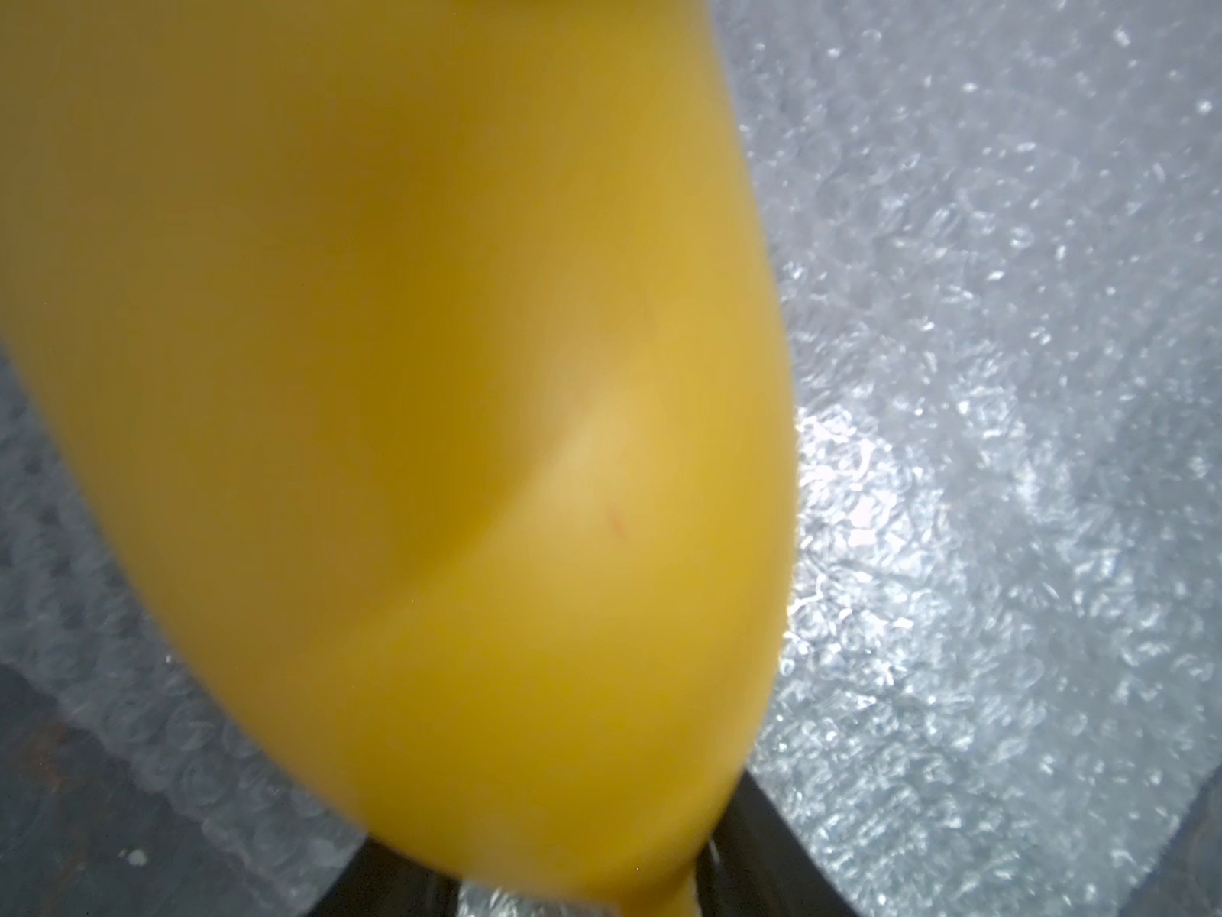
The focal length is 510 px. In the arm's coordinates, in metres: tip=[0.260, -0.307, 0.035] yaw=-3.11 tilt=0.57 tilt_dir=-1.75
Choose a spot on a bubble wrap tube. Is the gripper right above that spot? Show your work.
Bubble wrap tube: at (1036, 176)
Going straight down, the gripper lands at: (563, 706)
Error right in the image ≈ 0.118 m
Error up in the image ≈ 0.120 m
Image right, in the arm's axes = (cos(yaw), sin(yaw)) = (cos(-3.11), sin(-3.11)) = (-1.000, -0.032)
Image up, in the arm's axes = (-sin(yaw), cos(yaw)) = (0.032, -1.000)
Move = error right · image right + error up · image up = 0.118 · (-1.000, -0.032) + 0.120 · (0.032, -1.000) = (-0.114, -0.124) m
Target = tip + move = (0.260, -0.307) + (-0.114, -0.124) = (0.146, -0.431) m
Distance to move = √((-0.114)² + (-0.124)²) = 0.168 m
Lined up (within 0.02 m)? 0.168 ≥ 0.02, so no
